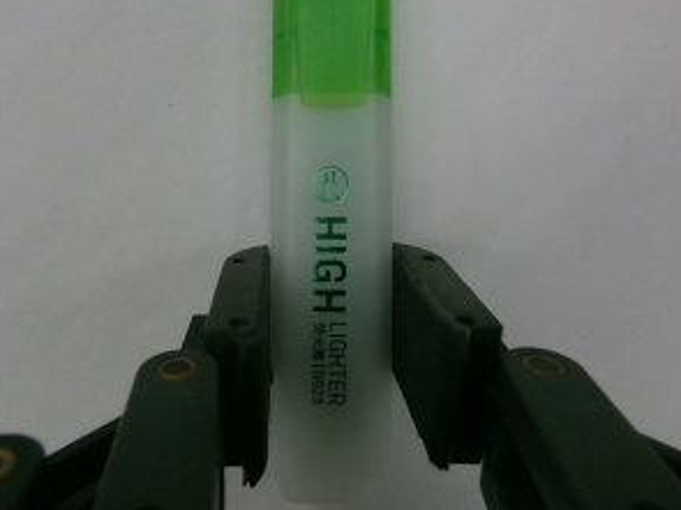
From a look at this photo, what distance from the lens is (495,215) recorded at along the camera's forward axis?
0.119 metres

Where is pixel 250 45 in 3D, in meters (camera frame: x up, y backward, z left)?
(0.049, -0.115, 0.021)

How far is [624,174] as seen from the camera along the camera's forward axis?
0.393ft

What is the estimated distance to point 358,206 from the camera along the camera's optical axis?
0.089 metres

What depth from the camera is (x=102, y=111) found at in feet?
0.375

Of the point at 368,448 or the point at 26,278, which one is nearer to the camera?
the point at 368,448

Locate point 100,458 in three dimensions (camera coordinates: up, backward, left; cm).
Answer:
(-2.7, -6.4, 3.2)

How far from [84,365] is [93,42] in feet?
0.256

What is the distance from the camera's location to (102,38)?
114mm

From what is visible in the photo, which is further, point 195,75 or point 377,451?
point 195,75

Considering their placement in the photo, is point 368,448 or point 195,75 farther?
point 195,75

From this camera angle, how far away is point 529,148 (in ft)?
0.390

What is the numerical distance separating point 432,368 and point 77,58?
0.349ft

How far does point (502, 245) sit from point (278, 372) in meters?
0.061

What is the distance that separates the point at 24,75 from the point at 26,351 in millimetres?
67

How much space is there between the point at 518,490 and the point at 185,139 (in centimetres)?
9.6

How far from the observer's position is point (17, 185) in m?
0.114

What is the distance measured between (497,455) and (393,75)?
0.274ft

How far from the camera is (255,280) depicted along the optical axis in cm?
8.5

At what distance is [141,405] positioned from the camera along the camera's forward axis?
0.059 meters

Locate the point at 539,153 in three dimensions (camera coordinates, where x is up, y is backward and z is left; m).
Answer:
(0.023, -0.119, -0.045)
